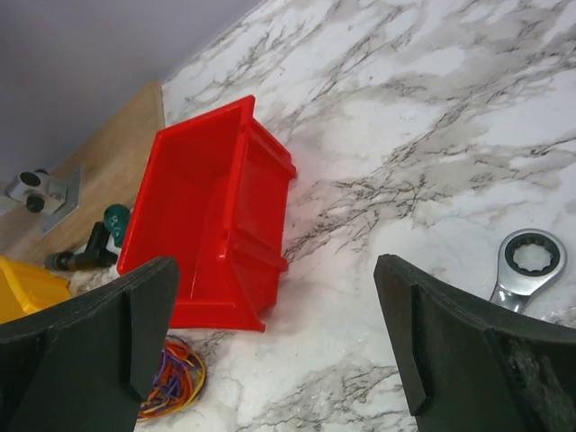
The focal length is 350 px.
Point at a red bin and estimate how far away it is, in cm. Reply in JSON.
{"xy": [211, 206], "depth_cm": 37.8}
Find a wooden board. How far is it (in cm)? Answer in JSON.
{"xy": [112, 157], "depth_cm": 52.6}
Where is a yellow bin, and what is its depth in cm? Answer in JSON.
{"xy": [31, 288], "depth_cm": 38.8}
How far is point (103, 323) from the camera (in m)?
0.090
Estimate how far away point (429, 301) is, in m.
0.095
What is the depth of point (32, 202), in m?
0.510
